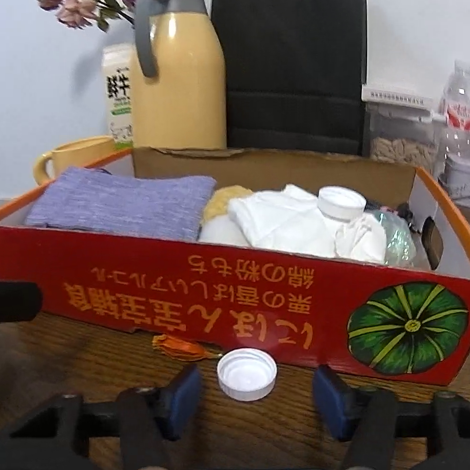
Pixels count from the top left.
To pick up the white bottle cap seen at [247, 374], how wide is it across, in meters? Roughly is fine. Somewhere near 0.03m.
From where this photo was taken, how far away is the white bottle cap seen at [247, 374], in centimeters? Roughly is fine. Approximately 17cm.
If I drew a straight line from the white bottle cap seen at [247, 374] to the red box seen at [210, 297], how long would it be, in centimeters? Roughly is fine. Straight line: 4cm.
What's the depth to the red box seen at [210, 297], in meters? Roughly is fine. Approximately 0.17m.
